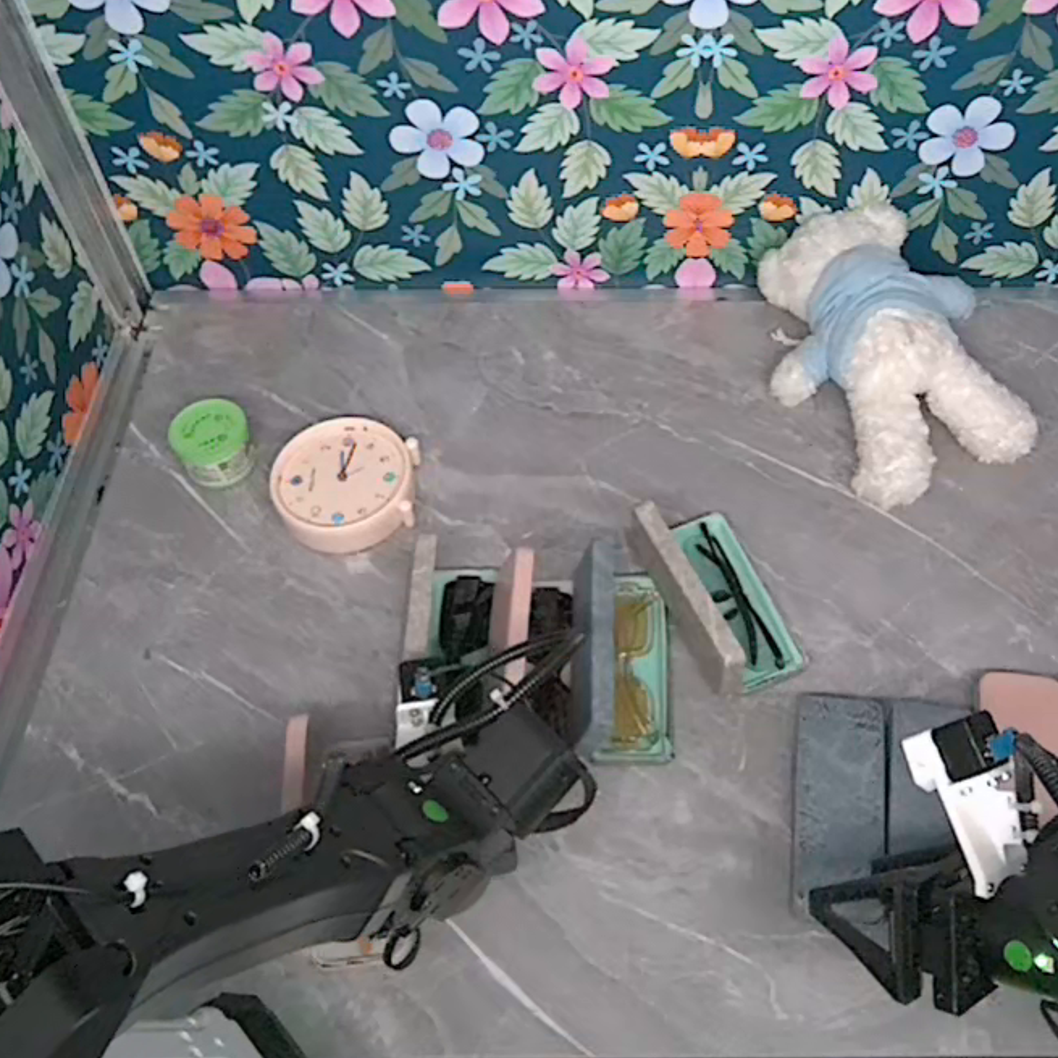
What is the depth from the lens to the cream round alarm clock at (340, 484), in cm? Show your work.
Actual size ≈ 13.1 cm
Opposite edges: (267, 484), (414, 484)
Apparent size = 414 − 267 = 147 px
Focal length ≈ 1180 px
Distance = focal length × actual size / apparent size = 1180 × 13.1 / 147 = 105.2 cm
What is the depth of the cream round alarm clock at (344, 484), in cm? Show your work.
Actual size ≈ 13.1 cm
Opposite edges: (344, 414), (344, 554)
Apparent size = 554 − 414 = 140 px
Distance = focal length × actual size / apparent size = 1180 × 13.1 / 140 = 110.4 cm
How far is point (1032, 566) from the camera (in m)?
1.030
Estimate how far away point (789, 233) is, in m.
1.184
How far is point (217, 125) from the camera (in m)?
1.098
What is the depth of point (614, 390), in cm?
115.0
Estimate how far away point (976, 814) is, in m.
0.645
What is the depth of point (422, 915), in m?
0.627
